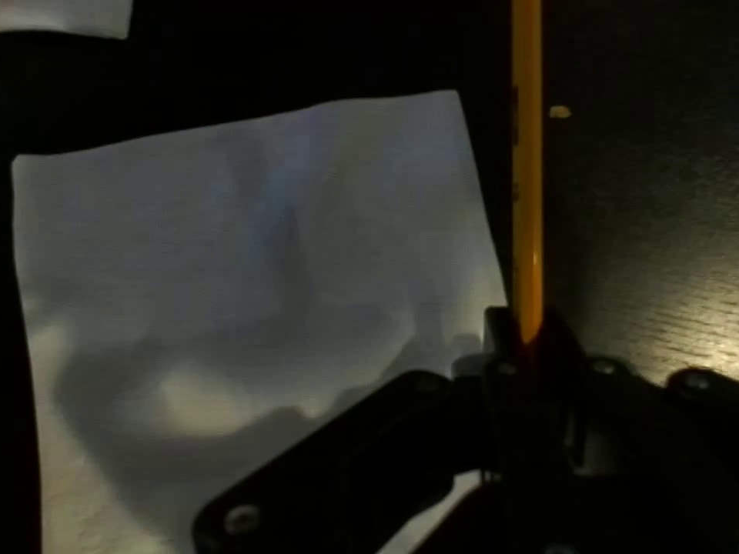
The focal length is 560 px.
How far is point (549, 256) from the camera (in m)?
0.202
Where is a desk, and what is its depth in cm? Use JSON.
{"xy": [737, 201], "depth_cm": 20.6}
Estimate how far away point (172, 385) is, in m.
0.191
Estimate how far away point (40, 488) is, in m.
0.183
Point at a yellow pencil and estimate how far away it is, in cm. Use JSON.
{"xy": [526, 192], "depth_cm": 15.0}
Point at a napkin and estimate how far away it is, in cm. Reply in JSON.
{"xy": [259, 238], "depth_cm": 20.3}
